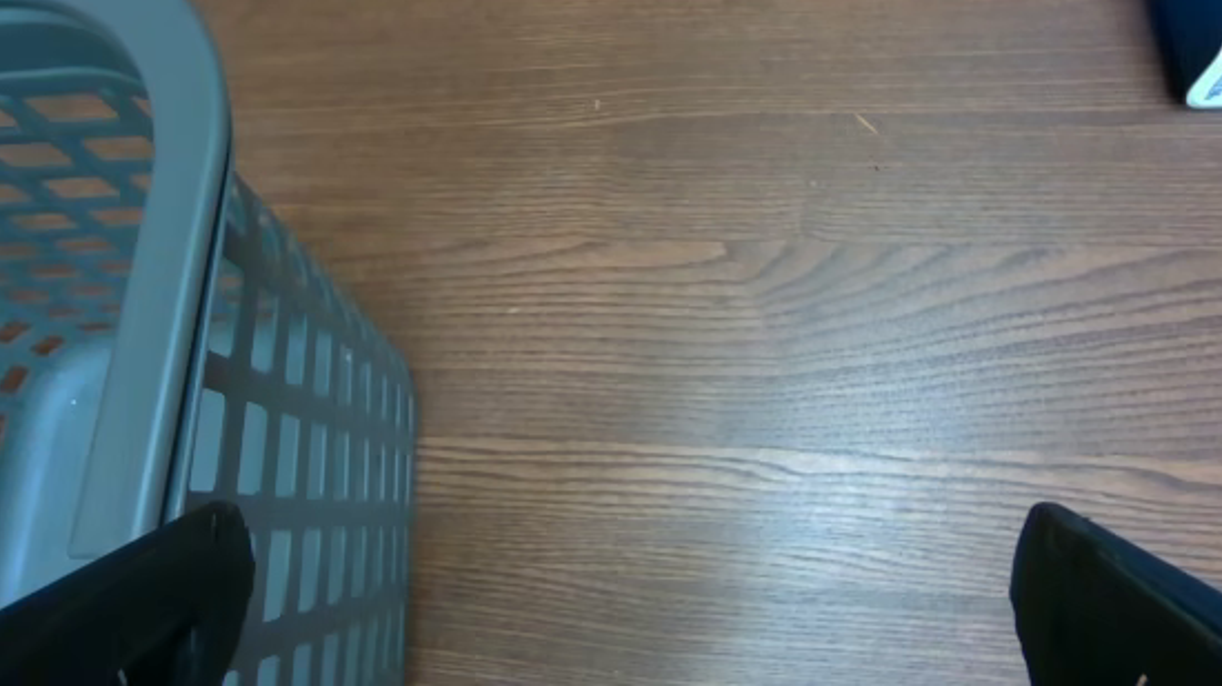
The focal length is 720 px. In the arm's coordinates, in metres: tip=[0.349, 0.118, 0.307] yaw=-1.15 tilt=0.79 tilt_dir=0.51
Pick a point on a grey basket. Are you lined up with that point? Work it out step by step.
Grey basket: pixel (156, 374)
Spot straight below the gripper: (666, 540)
Error right in the picture ≈ -0.100 m
Error up in the picture ≈ 0.032 m
Picture right, in the arm's axes = (cos(yaw), sin(yaw)) = (cos(-1.15), sin(-1.15)) = (0.408, -0.913)
Picture up, in the arm's axes = (-sin(yaw), cos(yaw)) = (0.913, 0.408)
Move = error right · picture right + error up · picture up = -0.100 · (0.408, -0.913) + 0.032 · (0.913, 0.408) = (-0.012, 0.104) m
Goal = tip + move = (0.349, 0.118) + (-0.012, 0.104) = (0.337, 0.222) m
Length of the move = √((-0.012)² + 0.104²) = 0.105 m
Lined up (within 0.02 m)? 0.105 ≥ 0.02, so no
